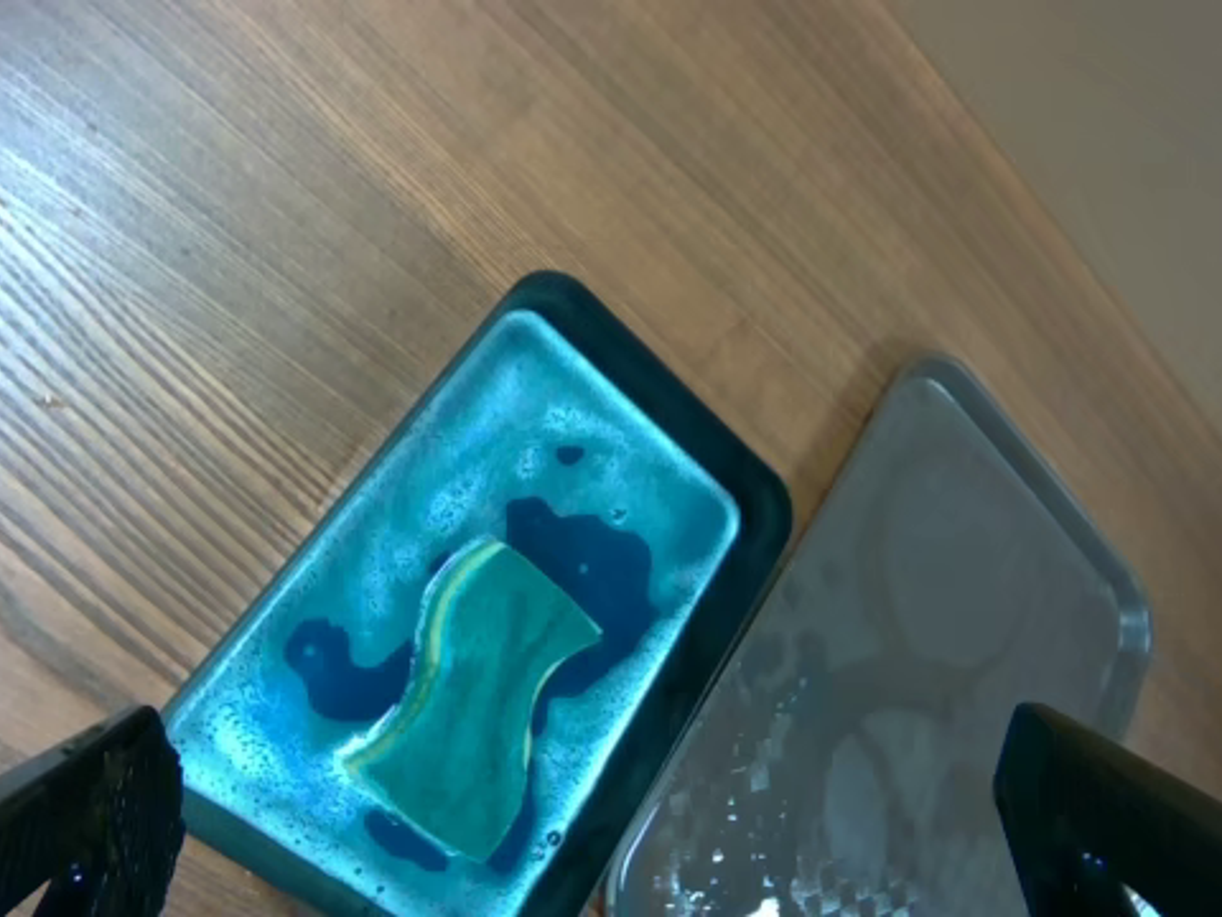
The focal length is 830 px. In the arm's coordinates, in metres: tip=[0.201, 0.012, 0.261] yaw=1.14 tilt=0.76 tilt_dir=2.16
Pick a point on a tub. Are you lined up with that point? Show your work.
Tub: at (589, 762)
Spot straight below the gripper: (288, 639)
Error right in the picture ≈ 0.138 m
Error up in the picture ≈ -0.059 m
Picture right, in the arm's axes = (cos(yaw), sin(yaw)) = (cos(1.14), sin(1.14)) = (0.418, 0.909)
Picture up, in the arm's axes = (-sin(yaw), cos(yaw)) = (-0.909, 0.418)
Move = error right × picture right + error up × picture up = 0.138 × (0.418, 0.909) + (-0.059) × (-0.909, 0.418) = (0.111, 0.101) m
New position = tip + move = (0.201, 0.012) + (0.111, 0.101) = (0.312, 0.113) m
Distance to move = √(0.111² + 0.101²) = 0.150 m
Lined up (within 0.02 m)? 0.150 ≥ 0.02, so no
